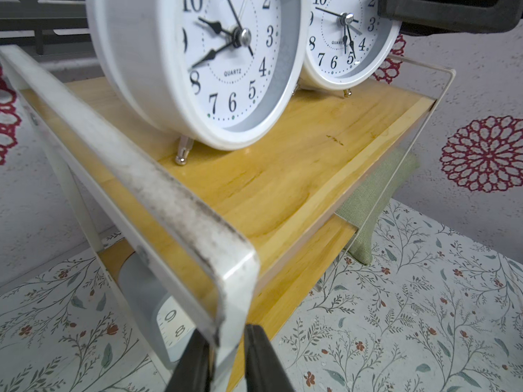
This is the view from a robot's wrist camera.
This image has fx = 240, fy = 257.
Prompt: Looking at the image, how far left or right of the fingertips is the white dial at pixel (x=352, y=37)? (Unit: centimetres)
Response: Right 9 cm.

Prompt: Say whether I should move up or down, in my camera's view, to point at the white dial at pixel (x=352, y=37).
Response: Up.

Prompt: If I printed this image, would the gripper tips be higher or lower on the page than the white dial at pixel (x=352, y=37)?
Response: Lower.

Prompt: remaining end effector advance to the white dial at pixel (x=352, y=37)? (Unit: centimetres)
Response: ~15 cm.

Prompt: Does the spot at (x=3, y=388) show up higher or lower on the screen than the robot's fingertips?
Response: Lower.

